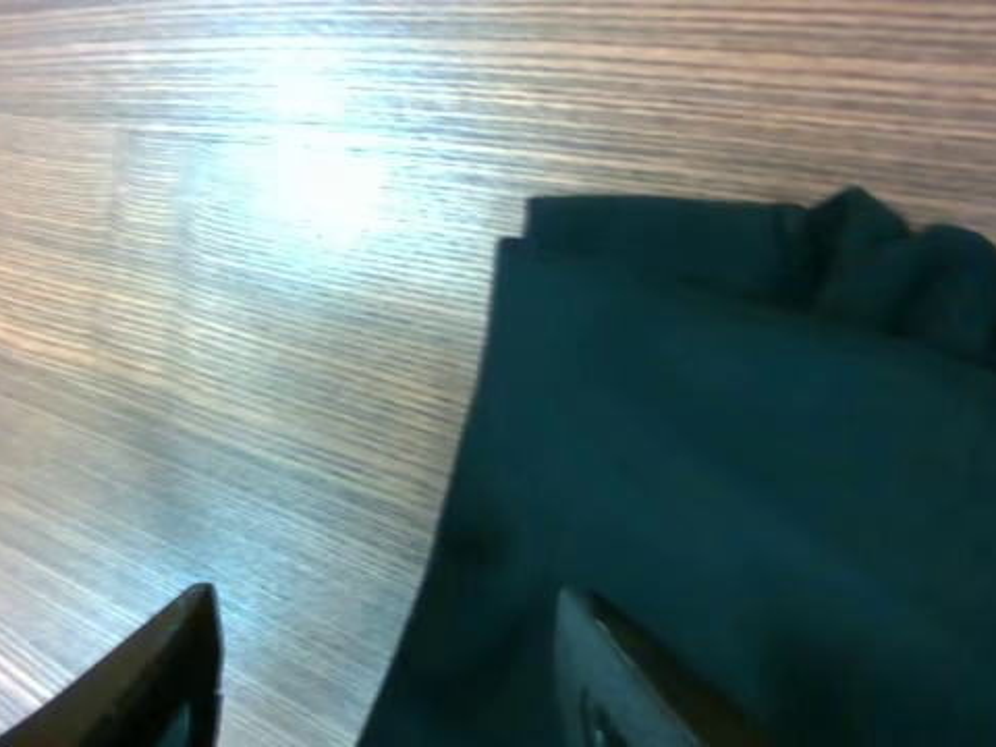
The axial distance from the jaws to the black fabric shirt located at (768, 453) is 6.4 cm.
The black fabric shirt located at (768, 453) is positioned to the gripper's right.
